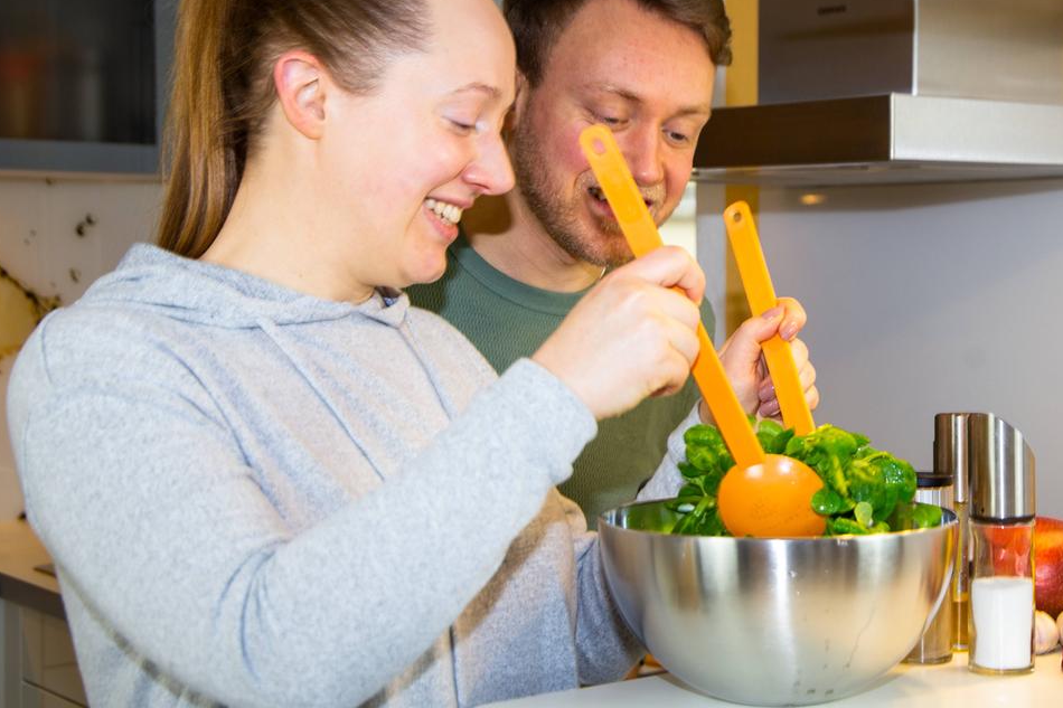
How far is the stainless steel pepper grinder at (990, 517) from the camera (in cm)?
120.1
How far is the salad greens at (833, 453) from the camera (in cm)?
104.6
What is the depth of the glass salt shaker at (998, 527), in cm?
119.7
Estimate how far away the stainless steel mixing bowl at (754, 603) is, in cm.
98.5
